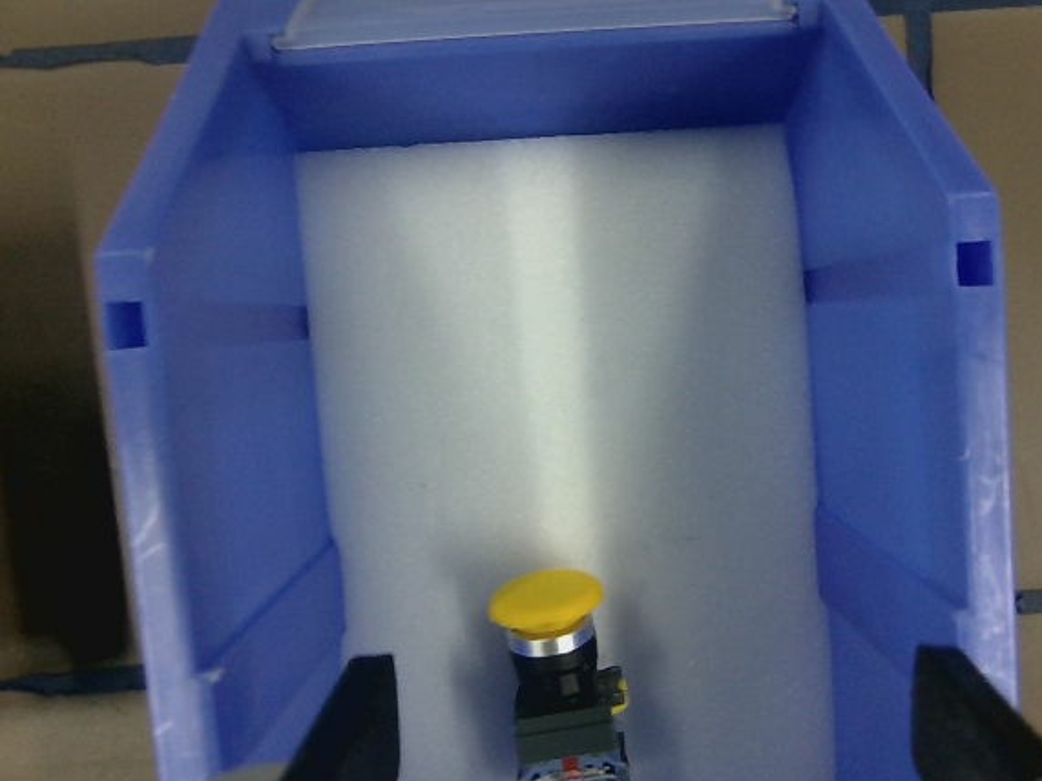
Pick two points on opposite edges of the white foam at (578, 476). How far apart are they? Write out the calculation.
Physical span ≈ 17.0 cm
Opposite edges: (330, 494), (810, 460)
Span in the image = √((810 - 330)² + (494 - 460)²) = 481 px
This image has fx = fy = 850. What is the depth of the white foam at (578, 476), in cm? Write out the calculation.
Distance from the camera = focal length · physical span / span in the image = 850 · 17.0 / 481 = 30.0 cm
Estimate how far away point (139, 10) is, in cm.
31.8
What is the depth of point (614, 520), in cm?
30.2
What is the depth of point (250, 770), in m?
0.212
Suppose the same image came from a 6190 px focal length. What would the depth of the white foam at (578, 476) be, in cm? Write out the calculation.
Distance from the camera = focal length · physical span / span in the image = 6190 · 17.0 / 481 = 218.8 cm
